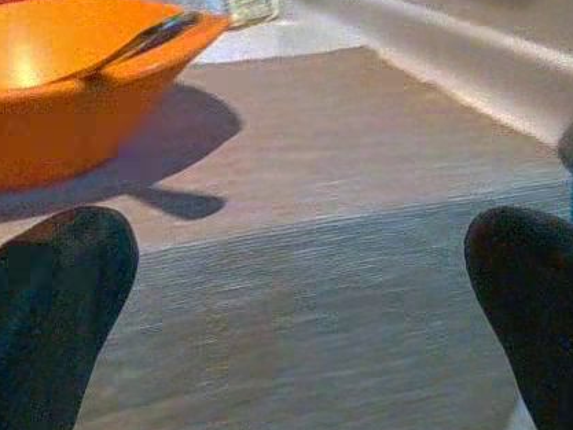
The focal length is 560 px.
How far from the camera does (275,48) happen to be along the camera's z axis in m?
0.42

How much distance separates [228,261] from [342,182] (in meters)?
0.06

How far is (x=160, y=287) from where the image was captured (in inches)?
7.89

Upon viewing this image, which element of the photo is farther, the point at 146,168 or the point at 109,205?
the point at 146,168

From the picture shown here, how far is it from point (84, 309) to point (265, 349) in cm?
16.1

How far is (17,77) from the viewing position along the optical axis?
28.5 cm

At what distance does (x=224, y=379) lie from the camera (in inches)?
9.37

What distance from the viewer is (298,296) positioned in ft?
0.73

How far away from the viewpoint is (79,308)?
7.8cm

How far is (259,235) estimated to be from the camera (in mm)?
203

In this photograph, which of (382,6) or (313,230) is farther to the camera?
(382,6)

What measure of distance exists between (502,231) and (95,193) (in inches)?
6.84

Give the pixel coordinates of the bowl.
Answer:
(3, 84)

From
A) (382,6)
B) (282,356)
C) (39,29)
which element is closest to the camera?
(282,356)

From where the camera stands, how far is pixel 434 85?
33.0 cm

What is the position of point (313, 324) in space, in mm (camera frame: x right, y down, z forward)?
(11, 45, 234)

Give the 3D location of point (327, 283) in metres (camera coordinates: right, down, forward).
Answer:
(0.016, 0.027, 0.223)

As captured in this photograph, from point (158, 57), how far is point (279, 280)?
0.308 ft
